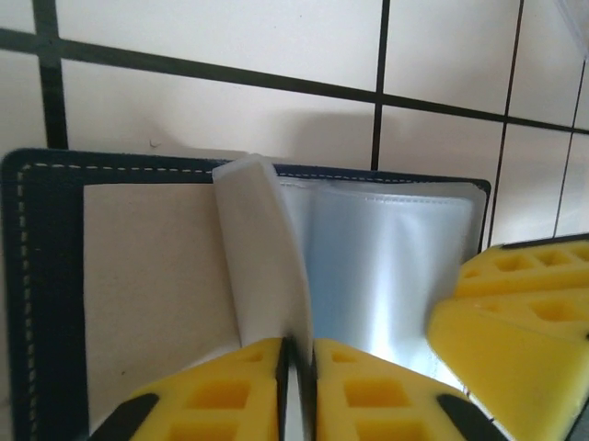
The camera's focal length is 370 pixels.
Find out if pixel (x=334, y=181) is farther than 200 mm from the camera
nope

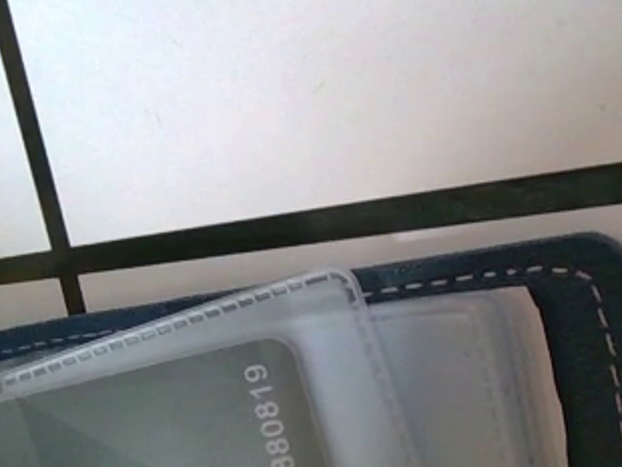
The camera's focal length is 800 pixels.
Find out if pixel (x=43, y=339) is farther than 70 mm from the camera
yep

